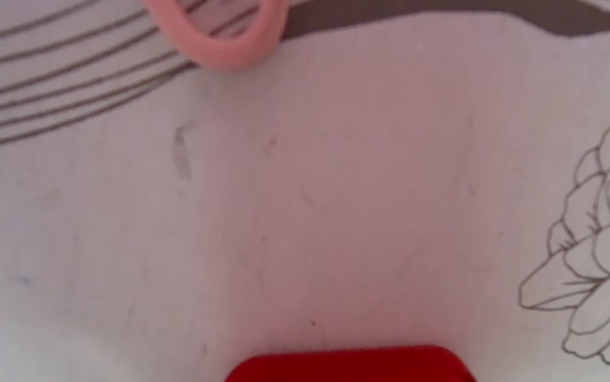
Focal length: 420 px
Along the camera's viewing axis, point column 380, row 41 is 75 mm out.
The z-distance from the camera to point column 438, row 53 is 75 mm.
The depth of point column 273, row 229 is 81 mm.
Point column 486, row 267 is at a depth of 84 mm.
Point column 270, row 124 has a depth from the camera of 77 mm.
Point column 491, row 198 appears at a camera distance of 81 mm.
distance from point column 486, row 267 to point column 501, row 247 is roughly 5 mm
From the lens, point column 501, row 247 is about 83 mm away.
